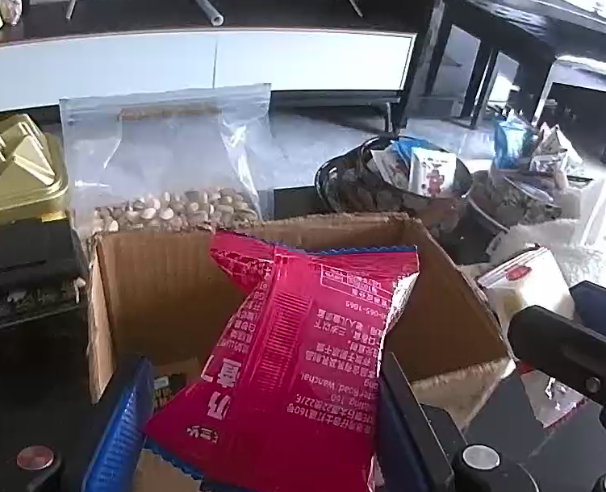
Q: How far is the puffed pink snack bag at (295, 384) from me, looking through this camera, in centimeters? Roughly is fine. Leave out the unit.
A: 11
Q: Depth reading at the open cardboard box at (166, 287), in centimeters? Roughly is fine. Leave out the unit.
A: 34
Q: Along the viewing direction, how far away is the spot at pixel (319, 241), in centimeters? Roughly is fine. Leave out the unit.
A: 36
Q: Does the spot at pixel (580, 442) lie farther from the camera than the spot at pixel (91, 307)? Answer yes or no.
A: Yes
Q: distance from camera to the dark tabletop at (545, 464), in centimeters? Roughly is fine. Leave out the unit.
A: 39
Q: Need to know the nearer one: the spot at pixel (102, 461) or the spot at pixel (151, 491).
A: spot at pixel (102, 461)
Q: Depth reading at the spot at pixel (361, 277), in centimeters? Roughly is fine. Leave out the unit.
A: 12
